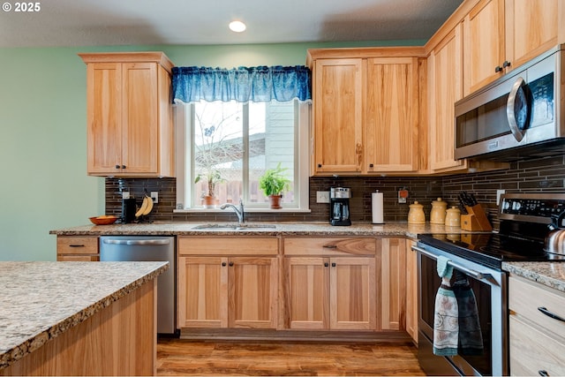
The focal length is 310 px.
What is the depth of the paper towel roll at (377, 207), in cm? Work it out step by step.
Edges: (377, 190), (377, 224)
Physical span ≈ 30.4 cm
Span in the image = 224 - 190 = 34 px
Distance = focal length · physical span / span in the image = 310 · 30.4 / 34 = 277.2 cm
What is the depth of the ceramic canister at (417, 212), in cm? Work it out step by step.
Edges: (416, 201), (416, 224)
Physical span ≈ 20.6 cm
Span in the image = 224 - 201 = 23 px
Distance = focal length · physical span / span in the image = 310 · 20.6 / 23 = 277.7 cm
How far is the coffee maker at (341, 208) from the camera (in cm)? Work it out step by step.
Edges: (340, 186), (340, 225)
Physical span ≈ 33.8 cm
Span in the image = 225 - 186 = 39 px
Distance = focal length · physical span / span in the image = 310 · 33.8 / 39 = 268.7 cm
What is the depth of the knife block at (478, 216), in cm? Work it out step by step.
Edges: (460, 226), (491, 226)
Physical span ≈ 22.5 cm
Span in the image = 491 - 460 = 31 px
Distance = focal length · physical span / span in the image = 310 · 22.5 / 31 = 225.0 cm
